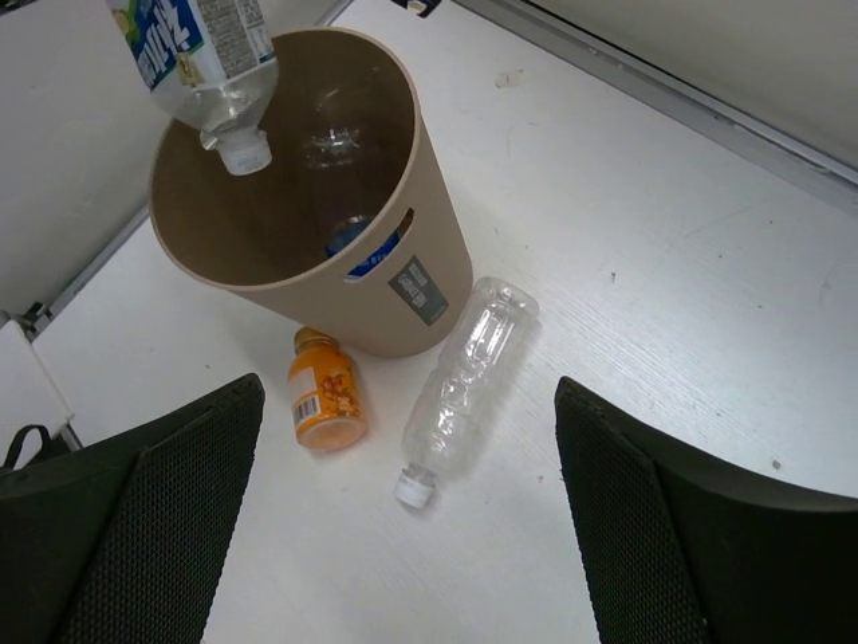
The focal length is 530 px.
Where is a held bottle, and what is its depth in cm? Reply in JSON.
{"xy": [201, 54], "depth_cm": 27.2}
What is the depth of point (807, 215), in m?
0.468
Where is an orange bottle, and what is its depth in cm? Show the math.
Pixel: (325, 392)
Endpoints: (292, 393), (357, 383)
Span in the image = √((357 − 292)² + (393 − 383)²) = 66 px
Physical span ≈ 6.0 cm
Depth = focal length × physical span ÷ span in the image = 530 × 6.0 ÷ 66 = 48.2 cm
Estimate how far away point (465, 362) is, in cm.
50.4
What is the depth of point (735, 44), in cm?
47.1
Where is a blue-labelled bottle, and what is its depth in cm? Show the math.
Pixel: (346, 228)
Endpoints: (308, 172), (383, 156)
Span in the image = √((383 − 308)² + (172 − 156)²) = 77 px
Physical span ≈ 6.7 cm
Depth = focal length × physical span ÷ span in the image = 530 × 6.7 ÷ 77 = 46.1 cm
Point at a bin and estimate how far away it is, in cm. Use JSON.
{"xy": [429, 255], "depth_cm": 38.2}
